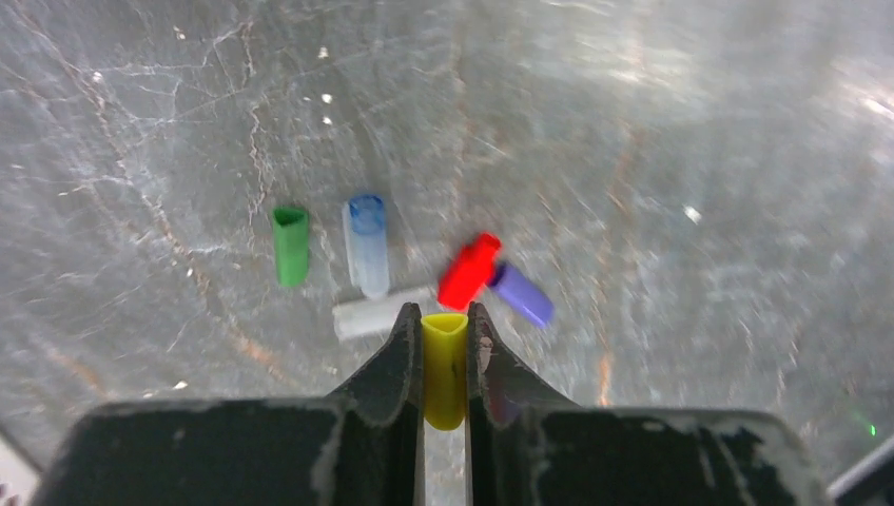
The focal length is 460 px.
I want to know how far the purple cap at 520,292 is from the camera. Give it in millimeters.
approx. 180 mm
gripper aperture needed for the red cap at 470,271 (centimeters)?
approx. 1.5 cm
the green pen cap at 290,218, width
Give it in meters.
approx. 0.012 m
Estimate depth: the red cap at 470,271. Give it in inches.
approx. 6.8 in
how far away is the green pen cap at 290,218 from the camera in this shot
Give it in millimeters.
approx. 169 mm
